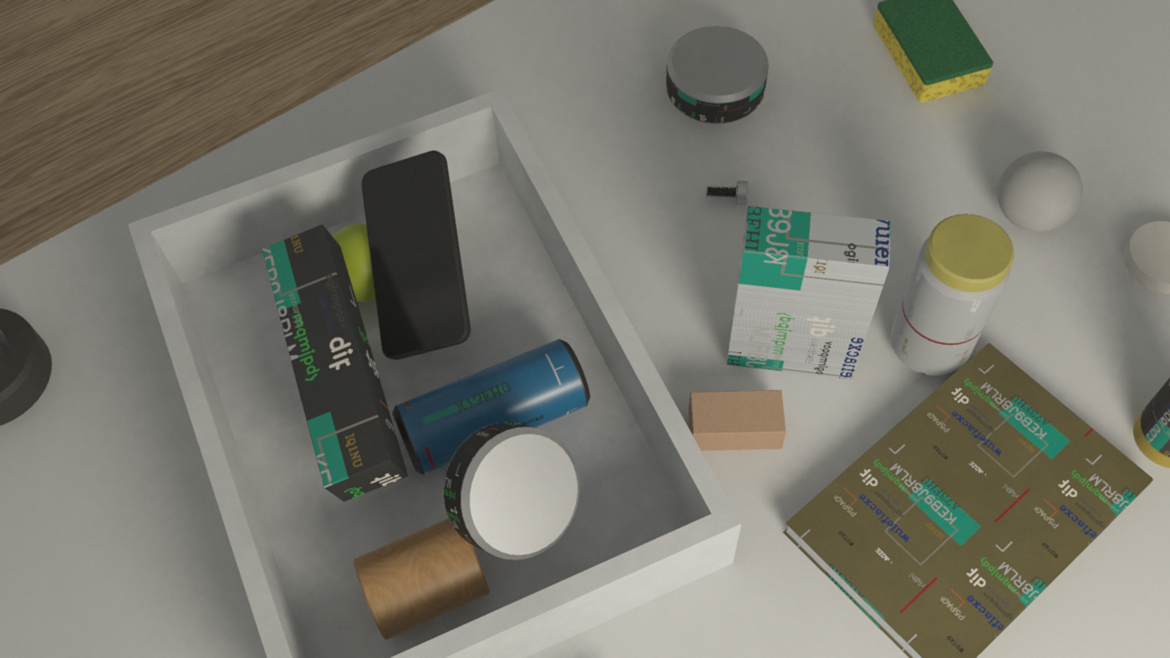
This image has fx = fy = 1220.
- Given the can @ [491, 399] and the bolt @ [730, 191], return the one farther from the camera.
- The bolt.
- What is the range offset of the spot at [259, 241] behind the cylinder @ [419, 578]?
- Approx. 18.3 cm.
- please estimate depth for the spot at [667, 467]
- Approx. 85.0 cm.
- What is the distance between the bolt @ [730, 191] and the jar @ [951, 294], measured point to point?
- Approx. 23.0 cm.
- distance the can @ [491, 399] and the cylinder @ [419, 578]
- Approx. 13.5 cm.
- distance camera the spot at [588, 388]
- Approx. 86.6 cm.
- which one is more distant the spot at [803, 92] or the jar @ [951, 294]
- The spot at [803, 92].
